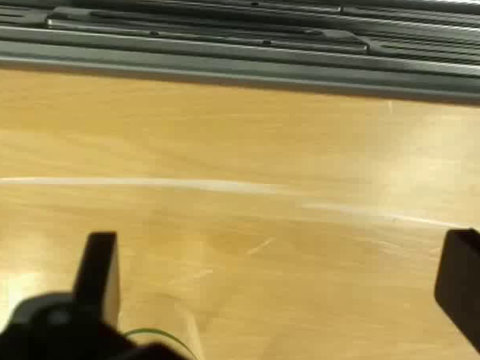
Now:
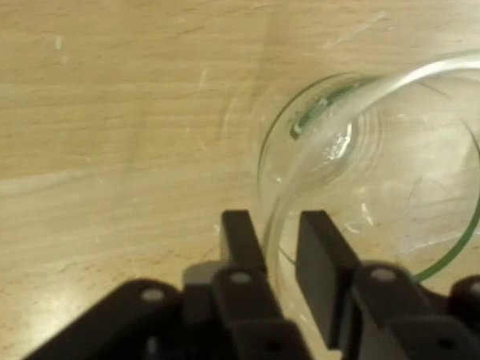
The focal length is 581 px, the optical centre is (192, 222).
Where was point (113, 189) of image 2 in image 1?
hidden
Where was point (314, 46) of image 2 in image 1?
[163, 280]
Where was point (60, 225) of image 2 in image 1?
out of view
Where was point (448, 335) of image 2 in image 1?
on the gripper
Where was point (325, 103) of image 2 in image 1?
[169, 311]
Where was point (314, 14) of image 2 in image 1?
[165, 264]
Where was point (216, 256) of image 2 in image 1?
out of view
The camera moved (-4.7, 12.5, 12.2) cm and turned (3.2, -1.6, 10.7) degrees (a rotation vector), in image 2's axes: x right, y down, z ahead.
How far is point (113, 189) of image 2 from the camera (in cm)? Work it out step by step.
Match in image 1: hidden, so can't triangulate
Depth ≈ 24.4 cm
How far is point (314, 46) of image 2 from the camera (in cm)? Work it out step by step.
Match in image 1: (163, 280)
Lens distortion: small
Corrected for the turn = (163, 280) rotated by (-3.2, 1.6, -10.7) degrees = (193, 316)
Shift in y = 316 − 46 = 270 px
Pixels from centre = 316 − 222 = 94 px
Depth = (focal length × move down − pixels from centre × move ahead) / shift = (581 × 12.5 − 94 × 12.2) / 270 = (7262.5 − 1146.8) / 270 = 6115.7 / 270 = 22.7 cm
